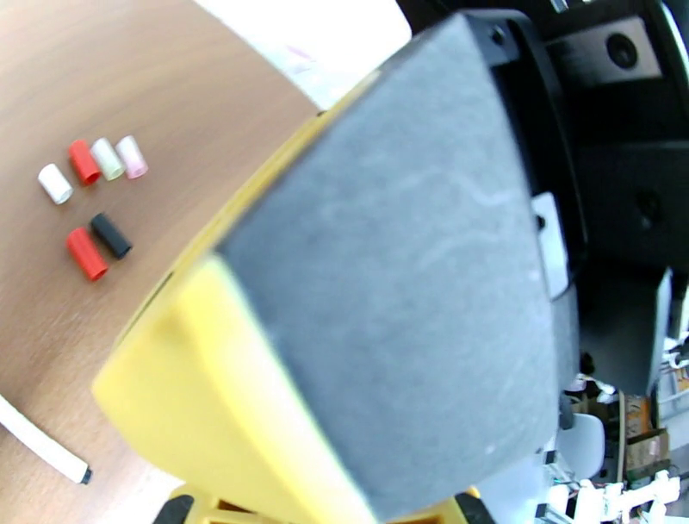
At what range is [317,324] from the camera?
0.092 ft

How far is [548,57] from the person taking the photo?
0.127 ft

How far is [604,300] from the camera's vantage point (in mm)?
47

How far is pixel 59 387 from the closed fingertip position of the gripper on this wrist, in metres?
0.20

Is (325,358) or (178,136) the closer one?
(325,358)

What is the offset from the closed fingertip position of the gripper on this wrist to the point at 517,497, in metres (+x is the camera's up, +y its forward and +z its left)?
(-0.317, 0.347, -0.306)

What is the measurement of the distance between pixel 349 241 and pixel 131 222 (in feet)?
0.91

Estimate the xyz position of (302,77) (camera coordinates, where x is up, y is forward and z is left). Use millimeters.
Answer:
(313, 519, 40)

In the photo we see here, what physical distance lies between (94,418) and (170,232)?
15.8 centimetres

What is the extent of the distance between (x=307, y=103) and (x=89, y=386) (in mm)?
425

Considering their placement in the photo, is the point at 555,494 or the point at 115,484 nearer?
the point at 115,484

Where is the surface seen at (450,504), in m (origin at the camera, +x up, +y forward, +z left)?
(-0.048, 0.060, -0.025)

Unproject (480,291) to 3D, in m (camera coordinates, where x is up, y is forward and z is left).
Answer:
(-0.002, 0.033, -0.014)

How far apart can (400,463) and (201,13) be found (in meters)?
0.58

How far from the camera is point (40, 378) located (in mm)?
170

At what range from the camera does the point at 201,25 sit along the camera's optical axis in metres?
0.39

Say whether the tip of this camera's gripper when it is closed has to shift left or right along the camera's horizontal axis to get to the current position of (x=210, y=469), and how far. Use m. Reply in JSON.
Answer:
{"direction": "left", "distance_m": 0.017}

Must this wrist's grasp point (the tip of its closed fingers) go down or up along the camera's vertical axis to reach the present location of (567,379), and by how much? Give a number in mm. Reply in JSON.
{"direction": "up", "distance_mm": 30}

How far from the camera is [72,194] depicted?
0.23 m

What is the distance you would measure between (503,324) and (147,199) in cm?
29.6

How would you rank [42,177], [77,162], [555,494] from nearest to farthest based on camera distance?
1. [42,177]
2. [77,162]
3. [555,494]

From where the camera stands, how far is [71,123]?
0.24m

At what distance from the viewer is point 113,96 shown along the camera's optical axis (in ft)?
0.90

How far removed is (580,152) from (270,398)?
2.09 inches

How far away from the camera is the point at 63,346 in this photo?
19.0cm

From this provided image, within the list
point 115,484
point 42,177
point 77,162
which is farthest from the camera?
point 77,162
